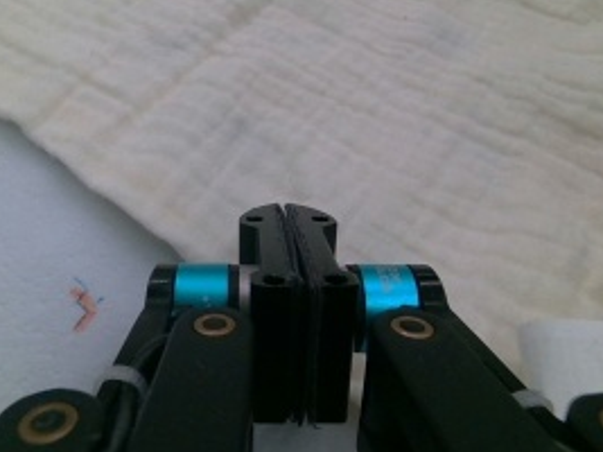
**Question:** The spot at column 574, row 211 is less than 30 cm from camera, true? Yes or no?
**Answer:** yes

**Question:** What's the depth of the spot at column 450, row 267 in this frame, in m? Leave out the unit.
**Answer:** 0.135

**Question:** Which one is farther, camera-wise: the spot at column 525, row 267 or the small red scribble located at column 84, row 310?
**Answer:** spot at column 525, row 267

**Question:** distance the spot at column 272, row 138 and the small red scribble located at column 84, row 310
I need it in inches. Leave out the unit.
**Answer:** 2.9

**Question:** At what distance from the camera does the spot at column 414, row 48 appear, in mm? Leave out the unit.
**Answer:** 179

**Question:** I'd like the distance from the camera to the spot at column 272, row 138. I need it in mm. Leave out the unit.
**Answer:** 148

